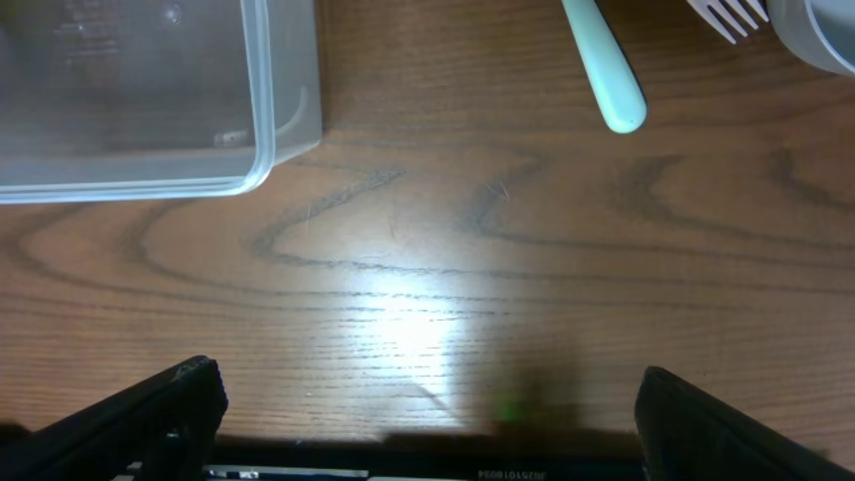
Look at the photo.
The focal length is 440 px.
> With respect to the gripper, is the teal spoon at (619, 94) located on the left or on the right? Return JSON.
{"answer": "right"}
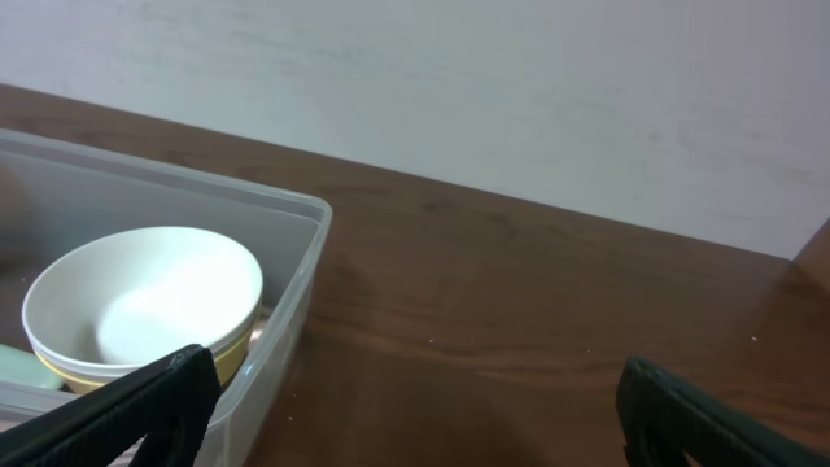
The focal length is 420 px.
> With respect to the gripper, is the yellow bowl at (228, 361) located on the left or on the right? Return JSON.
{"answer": "left"}
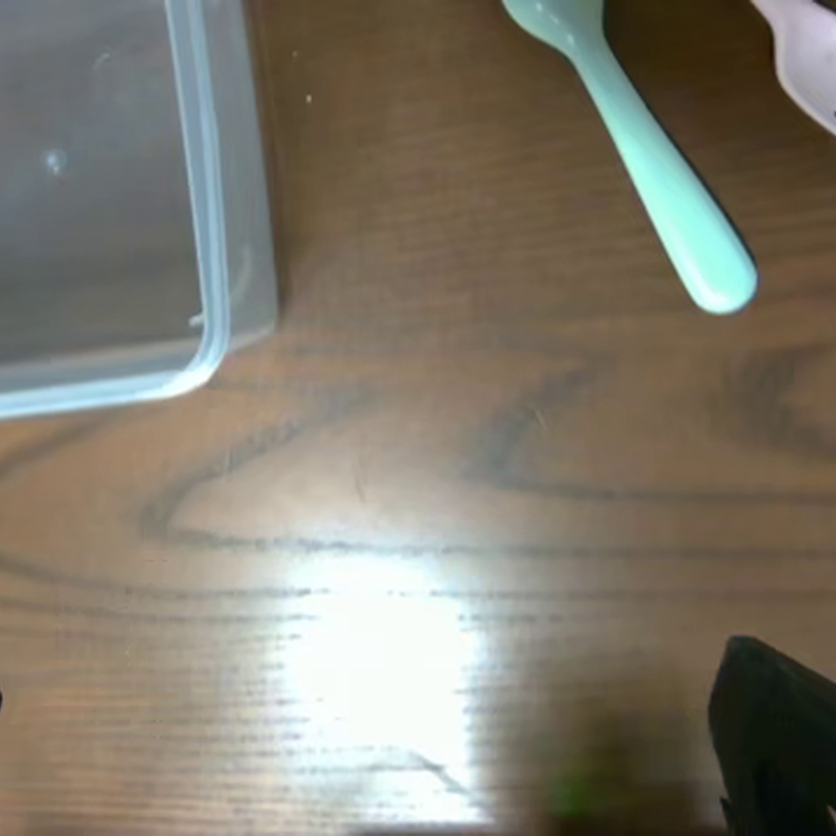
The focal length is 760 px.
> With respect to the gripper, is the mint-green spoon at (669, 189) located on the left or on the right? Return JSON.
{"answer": "right"}
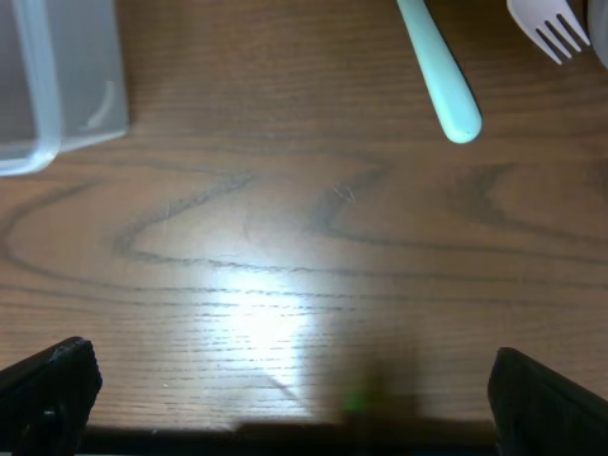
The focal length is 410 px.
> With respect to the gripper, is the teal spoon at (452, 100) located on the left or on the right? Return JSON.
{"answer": "right"}
